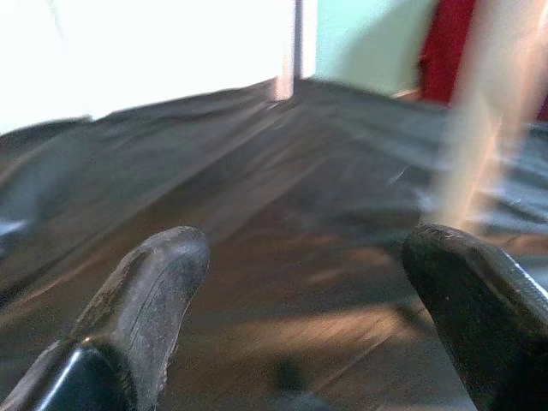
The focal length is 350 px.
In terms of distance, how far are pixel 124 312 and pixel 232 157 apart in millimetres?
339

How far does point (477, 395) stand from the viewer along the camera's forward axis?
0.234 feet

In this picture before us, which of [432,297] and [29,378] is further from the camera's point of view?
[432,297]

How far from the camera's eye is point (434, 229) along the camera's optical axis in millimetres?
88

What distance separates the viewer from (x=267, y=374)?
179 mm

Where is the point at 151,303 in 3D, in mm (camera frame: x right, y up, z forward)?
(-24, -19, 67)

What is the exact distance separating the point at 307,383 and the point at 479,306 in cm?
12.8

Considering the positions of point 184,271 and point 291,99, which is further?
point 291,99

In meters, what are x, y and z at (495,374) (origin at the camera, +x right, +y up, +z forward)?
(0.042, -0.032, 0.066)

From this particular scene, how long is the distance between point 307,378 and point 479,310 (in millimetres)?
128

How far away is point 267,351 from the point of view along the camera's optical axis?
0.188 m

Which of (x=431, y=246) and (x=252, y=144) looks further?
(x=252, y=144)

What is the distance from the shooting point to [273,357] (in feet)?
0.608

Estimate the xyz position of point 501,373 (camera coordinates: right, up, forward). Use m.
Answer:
(0.042, -0.031, 0.065)

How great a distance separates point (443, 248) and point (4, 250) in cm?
31.2

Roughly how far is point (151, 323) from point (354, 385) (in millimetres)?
138

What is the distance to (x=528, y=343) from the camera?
0.192 feet

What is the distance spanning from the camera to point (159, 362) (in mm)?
72

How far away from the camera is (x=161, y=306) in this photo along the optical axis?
0.071 metres

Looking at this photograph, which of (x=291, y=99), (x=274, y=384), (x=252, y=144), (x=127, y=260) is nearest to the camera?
(x=127, y=260)

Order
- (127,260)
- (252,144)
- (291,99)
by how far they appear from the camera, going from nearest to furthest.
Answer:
(127,260), (252,144), (291,99)

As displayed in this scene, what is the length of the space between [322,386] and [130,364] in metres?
0.137

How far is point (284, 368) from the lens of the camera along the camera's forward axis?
181 mm
